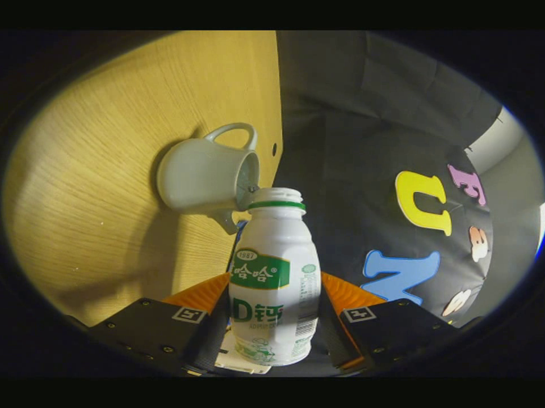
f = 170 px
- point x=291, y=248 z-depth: 0.09 meters
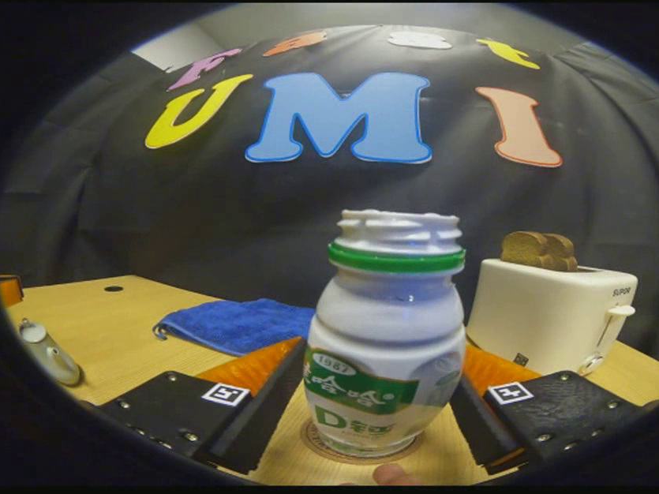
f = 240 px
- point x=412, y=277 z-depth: 0.07 meters
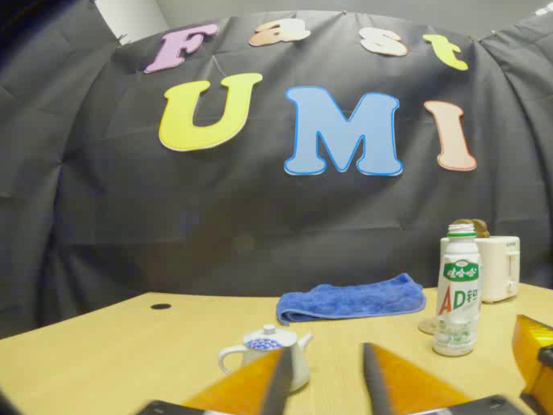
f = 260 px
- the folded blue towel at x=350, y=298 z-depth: 0.53 meters
